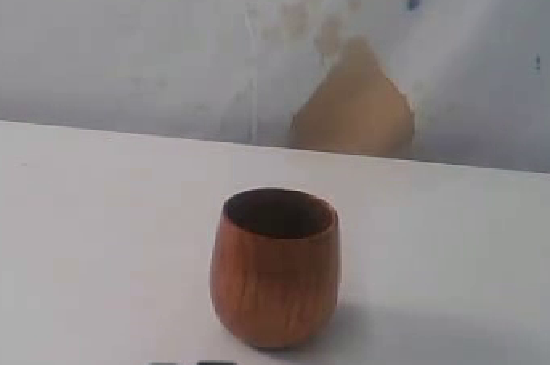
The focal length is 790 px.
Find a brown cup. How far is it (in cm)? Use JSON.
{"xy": [275, 266], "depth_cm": 42.3}
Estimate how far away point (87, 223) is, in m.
0.599
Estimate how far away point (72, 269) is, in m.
0.536
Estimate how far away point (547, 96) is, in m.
0.715
